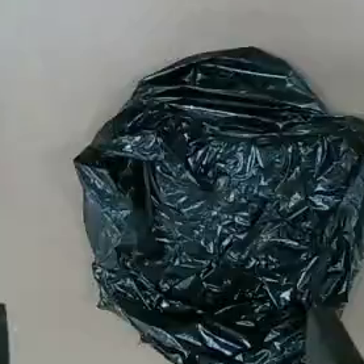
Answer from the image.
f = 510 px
What's the crumpled black bag at (231, 208)'s width? Tell me briefly.

The estimated width of the crumpled black bag at (231, 208) is 33.3 centimetres.

